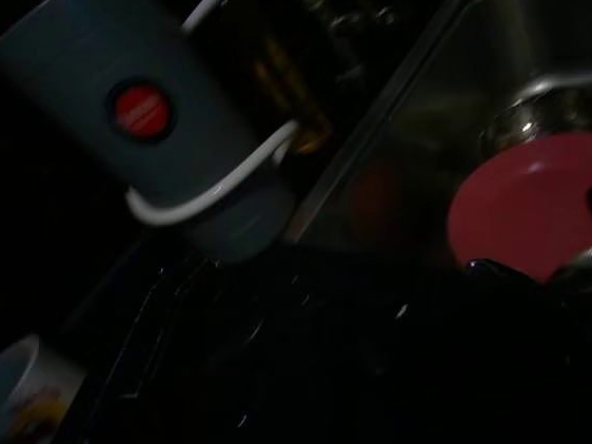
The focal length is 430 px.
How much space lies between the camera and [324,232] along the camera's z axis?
16.15 inches

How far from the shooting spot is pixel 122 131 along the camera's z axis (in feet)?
0.82

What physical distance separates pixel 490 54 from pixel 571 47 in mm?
98

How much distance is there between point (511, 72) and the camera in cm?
56.0

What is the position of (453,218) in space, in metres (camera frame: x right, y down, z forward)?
(0.165, -0.004, 0.449)

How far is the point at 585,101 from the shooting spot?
0.47m

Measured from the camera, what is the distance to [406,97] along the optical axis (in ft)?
1.56

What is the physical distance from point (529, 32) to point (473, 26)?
3.20 inches

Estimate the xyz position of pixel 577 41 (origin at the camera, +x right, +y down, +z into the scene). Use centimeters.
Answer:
(34.7, -22.1, 51.7)

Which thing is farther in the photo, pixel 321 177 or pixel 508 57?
pixel 508 57

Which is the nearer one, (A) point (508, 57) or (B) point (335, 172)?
(B) point (335, 172)

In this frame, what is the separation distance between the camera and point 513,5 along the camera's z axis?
521mm

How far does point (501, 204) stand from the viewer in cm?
43.3

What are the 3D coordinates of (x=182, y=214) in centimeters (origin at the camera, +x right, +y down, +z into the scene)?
(-7.1, -0.5, 27.2)

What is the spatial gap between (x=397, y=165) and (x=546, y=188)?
150mm

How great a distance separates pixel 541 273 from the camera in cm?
36.6

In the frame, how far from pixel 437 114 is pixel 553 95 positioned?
0.13 metres

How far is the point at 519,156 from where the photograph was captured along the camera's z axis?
1.439ft

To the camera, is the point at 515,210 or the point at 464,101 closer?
the point at 515,210

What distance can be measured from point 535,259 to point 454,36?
0.29 m

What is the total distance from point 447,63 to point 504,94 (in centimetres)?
11.7
